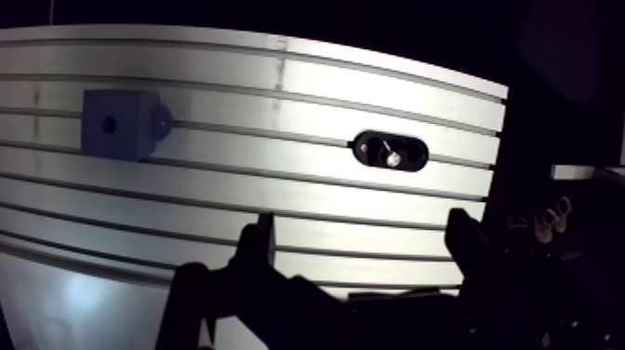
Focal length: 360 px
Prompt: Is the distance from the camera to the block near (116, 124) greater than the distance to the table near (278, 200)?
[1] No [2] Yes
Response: 1

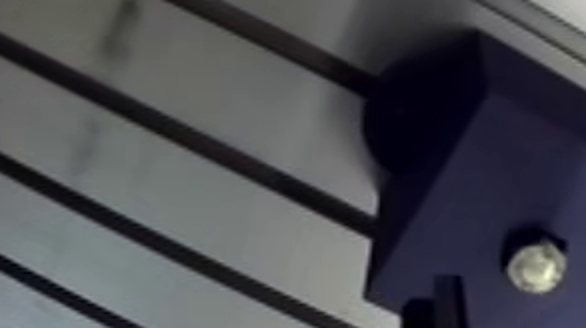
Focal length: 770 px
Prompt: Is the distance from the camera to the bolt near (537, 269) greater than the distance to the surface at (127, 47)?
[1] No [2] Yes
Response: 1

